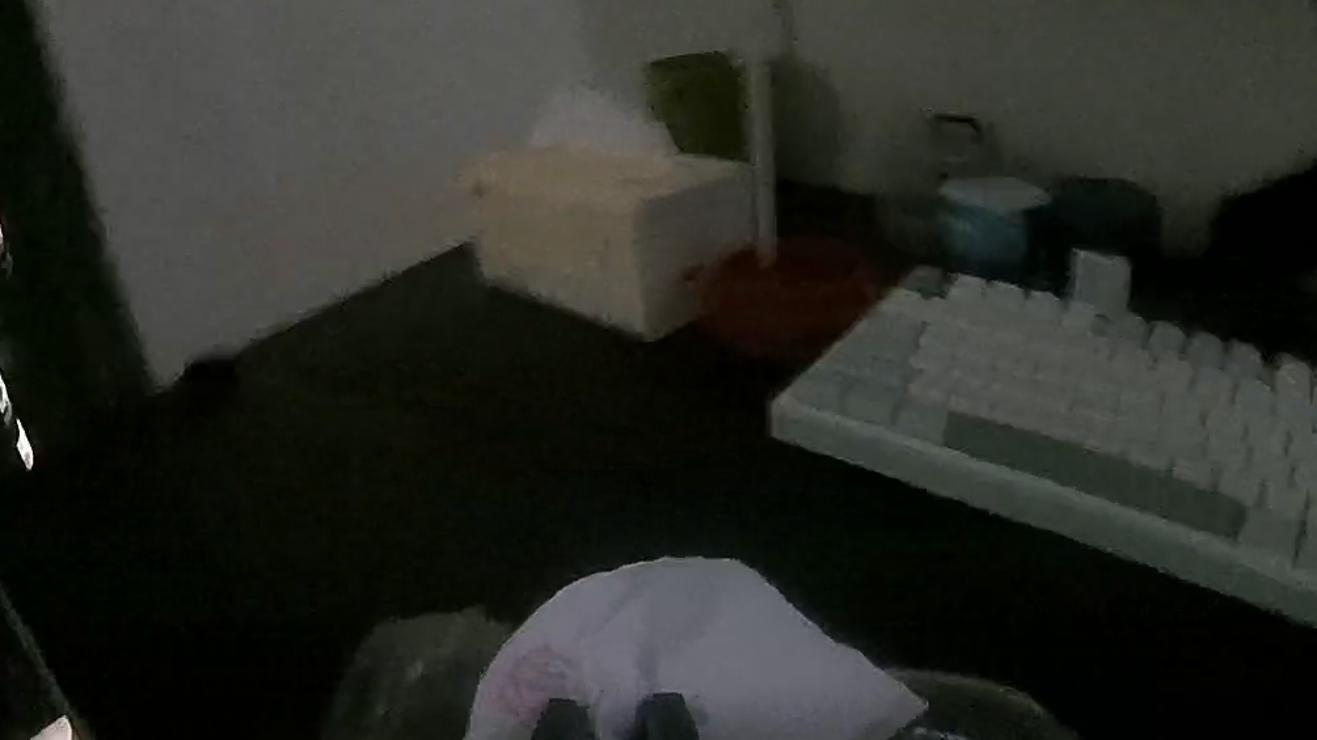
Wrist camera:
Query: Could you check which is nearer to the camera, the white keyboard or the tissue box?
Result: the white keyboard
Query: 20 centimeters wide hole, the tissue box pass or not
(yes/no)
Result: yes
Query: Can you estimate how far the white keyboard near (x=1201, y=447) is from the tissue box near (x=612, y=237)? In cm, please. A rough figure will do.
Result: 29 centimeters
